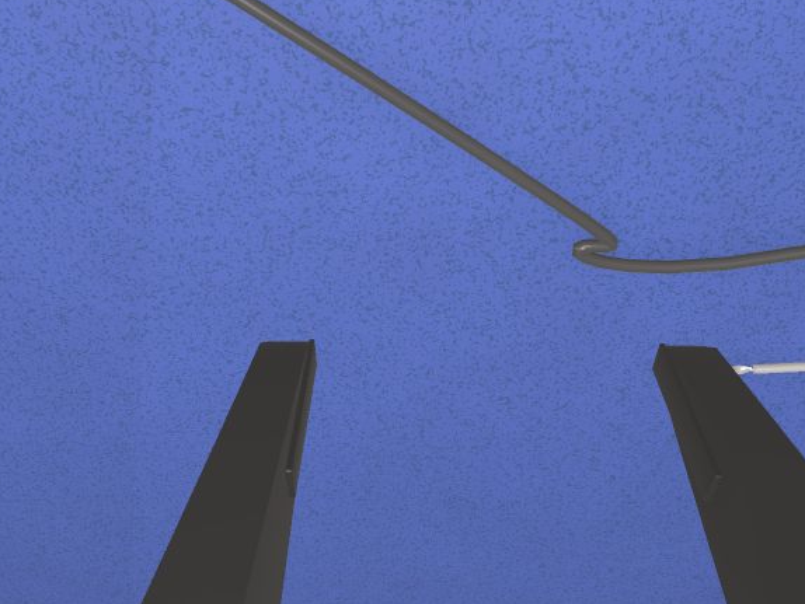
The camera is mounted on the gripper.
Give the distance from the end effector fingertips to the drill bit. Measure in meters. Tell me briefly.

My estimate: 0.302 m.

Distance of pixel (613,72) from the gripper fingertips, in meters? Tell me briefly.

My estimate: 0.191 m.

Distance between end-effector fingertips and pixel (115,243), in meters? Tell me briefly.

Roughly 0.256 m.

